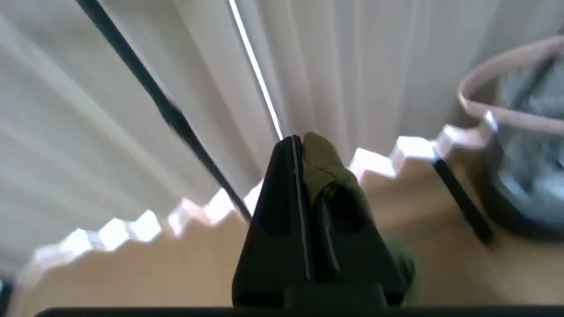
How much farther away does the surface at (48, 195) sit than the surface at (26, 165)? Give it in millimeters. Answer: About 136 mm
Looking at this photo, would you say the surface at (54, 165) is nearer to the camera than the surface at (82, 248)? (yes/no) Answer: Yes
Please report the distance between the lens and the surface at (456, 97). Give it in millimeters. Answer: About 922 mm
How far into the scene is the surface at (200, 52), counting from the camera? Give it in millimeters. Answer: About 630 mm
